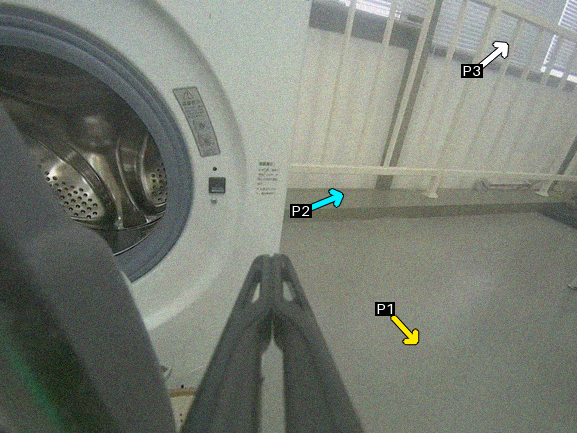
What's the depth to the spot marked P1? about 0.78 meters
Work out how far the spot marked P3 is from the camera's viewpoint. about 1.27 meters
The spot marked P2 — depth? about 1.50 meters
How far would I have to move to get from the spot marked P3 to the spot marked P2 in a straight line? about 0.97 meters
